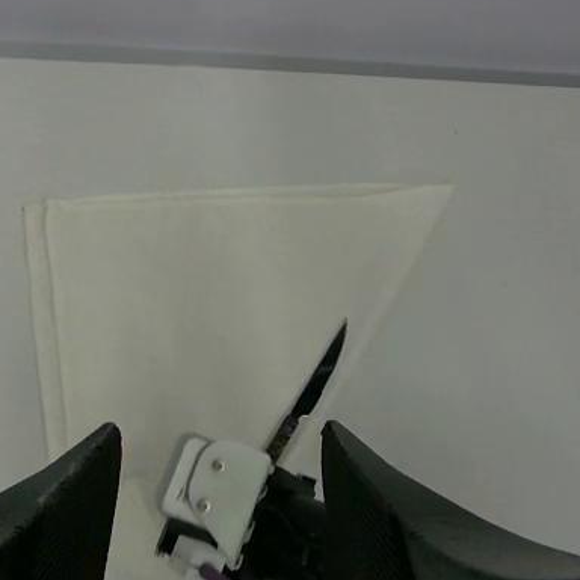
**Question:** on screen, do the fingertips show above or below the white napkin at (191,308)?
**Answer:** The fingertips appear below the white napkin at (191,308) in the picture.

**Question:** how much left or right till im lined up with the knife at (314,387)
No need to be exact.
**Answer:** 99 mm to the right to line up with the knife at (314,387).

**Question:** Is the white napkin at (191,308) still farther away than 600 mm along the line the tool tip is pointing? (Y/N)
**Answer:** N

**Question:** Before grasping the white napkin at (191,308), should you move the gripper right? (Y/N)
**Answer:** N

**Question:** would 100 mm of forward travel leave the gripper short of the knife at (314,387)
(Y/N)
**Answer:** Y

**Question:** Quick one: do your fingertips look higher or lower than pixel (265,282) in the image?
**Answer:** The fingertips are lower in the image.

